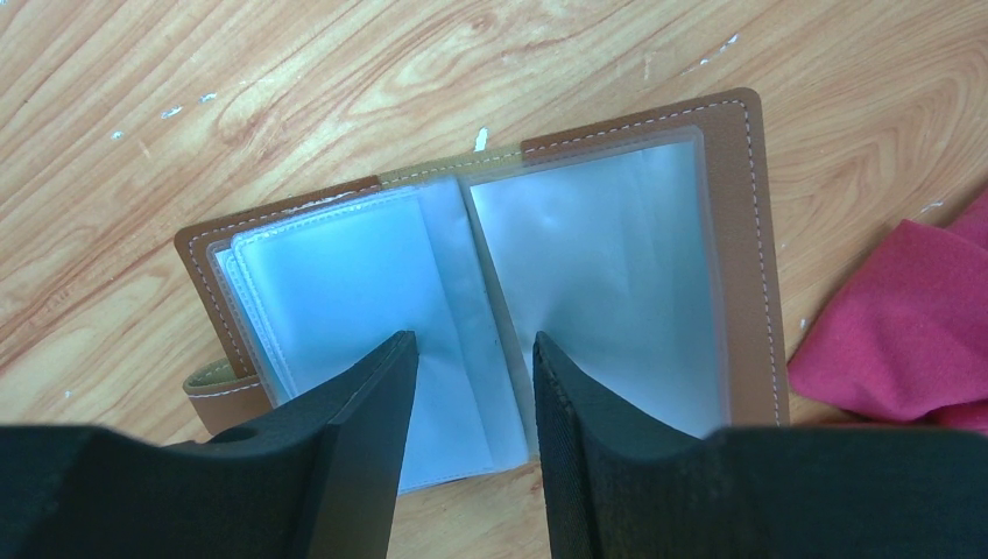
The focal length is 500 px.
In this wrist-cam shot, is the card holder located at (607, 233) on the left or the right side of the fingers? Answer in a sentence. To center on the card holder located at (607, 233), the arm must translate right.
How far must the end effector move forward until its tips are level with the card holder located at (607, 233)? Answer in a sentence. The gripper's remaining advance to be level with the card holder located at (607, 233) is 1.2cm.
